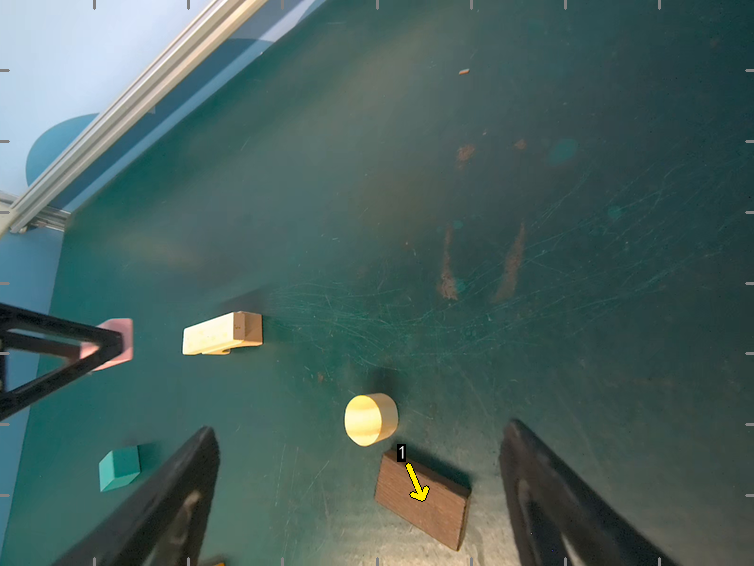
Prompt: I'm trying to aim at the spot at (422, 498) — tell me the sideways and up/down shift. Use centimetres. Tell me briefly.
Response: About 4.9 cm to the right and 13.7 cm down.

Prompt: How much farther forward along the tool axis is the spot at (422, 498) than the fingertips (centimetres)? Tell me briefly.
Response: Roughly 5.8 cm ahead of the tips.

